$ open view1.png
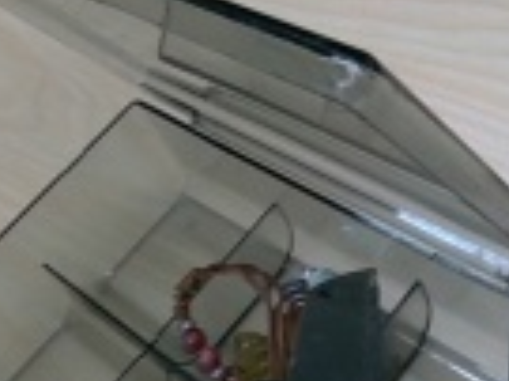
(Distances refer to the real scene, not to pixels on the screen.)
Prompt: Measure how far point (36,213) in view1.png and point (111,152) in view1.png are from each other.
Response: roughly 1.2 inches

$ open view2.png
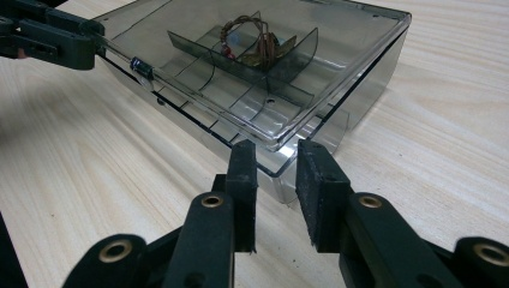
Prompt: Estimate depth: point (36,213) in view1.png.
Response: roughly 10.9 inches

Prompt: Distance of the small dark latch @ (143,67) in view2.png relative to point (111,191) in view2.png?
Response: roughly 3.4 inches

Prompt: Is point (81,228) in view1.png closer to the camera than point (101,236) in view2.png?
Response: no

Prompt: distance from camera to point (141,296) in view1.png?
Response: roughly 11.6 inches

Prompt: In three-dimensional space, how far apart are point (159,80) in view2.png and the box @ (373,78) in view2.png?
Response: roughly 5.0 inches

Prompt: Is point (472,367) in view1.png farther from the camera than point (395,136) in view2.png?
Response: yes

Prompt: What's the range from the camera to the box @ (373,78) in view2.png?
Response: roughly 5.7 inches

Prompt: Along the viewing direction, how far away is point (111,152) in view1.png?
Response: roughly 11.3 inches

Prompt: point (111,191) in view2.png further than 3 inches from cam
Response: yes

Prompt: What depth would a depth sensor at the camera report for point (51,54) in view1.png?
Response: roughly 16.3 inches

